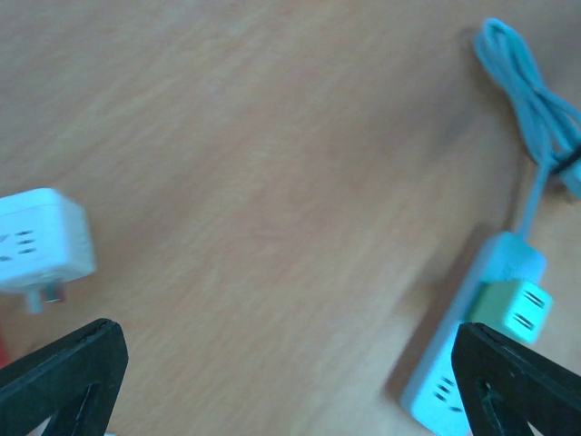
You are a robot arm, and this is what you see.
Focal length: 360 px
Operator: Is it the white adapter seen at <41, 245> or the spot at <420, 239> that's closer to the camera?
Robot: the white adapter seen at <41, 245>
Operator: What distance separates the spot at <423, 155> from the camera?
Robot: 34.6 centimeters
Operator: What depth would a depth sensor at the camera report for the spot at <289, 291>?
Robot: 29.6 centimeters
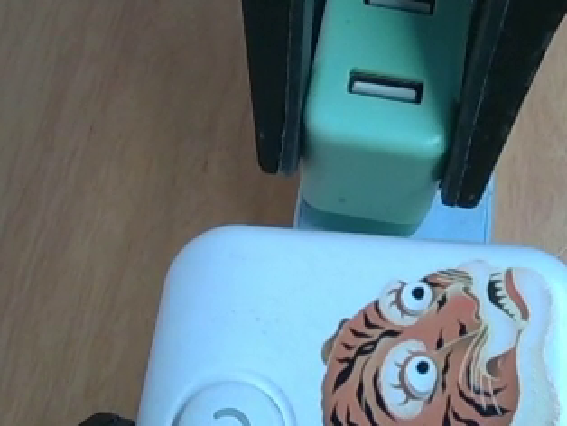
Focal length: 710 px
Operator: Is it the green USB charger seen at <380, 101> or the spot at <436, 255> that's closer to the camera?
Robot: the spot at <436, 255>
Operator: What distance separates the spot at <371, 177> from the camera?
Robot: 11.9 centimeters
Operator: What depth would a depth sensor at the camera report for the cube seen at <378, 147>?
Robot: 11.2 centimeters
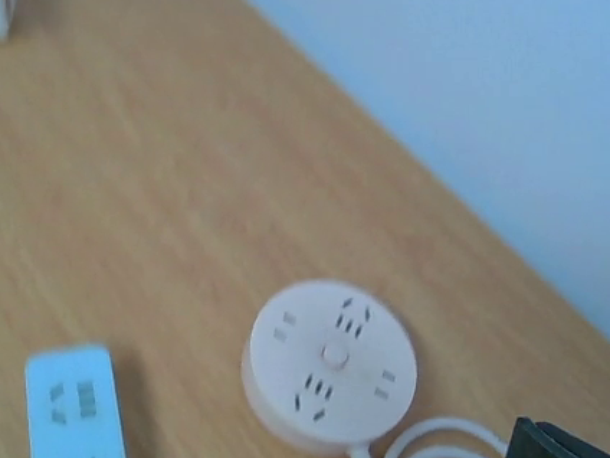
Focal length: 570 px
Operator: What distance separates the spot at <482, 177> from the camera?
Robot: 45.2 centimeters
Operator: What depth would a depth sensor at the camera report for the spot at <110, 268>?
Robot: 35.5 centimeters
